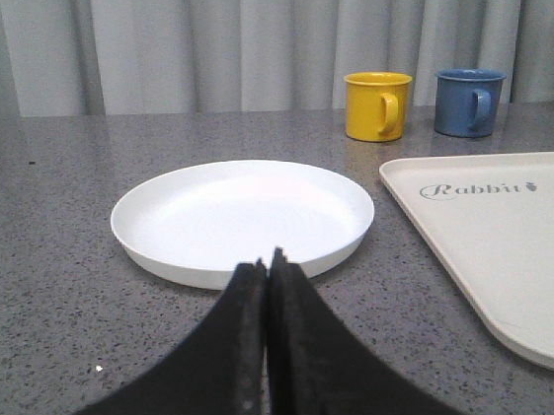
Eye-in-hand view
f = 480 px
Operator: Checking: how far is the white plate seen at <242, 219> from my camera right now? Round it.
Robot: ~38 cm
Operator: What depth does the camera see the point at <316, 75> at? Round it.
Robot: ~72 cm
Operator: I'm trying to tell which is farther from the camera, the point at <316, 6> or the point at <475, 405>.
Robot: the point at <316, 6>
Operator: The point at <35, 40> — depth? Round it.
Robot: ~66 cm
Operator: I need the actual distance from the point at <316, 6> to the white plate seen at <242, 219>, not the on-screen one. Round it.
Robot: ~43 cm
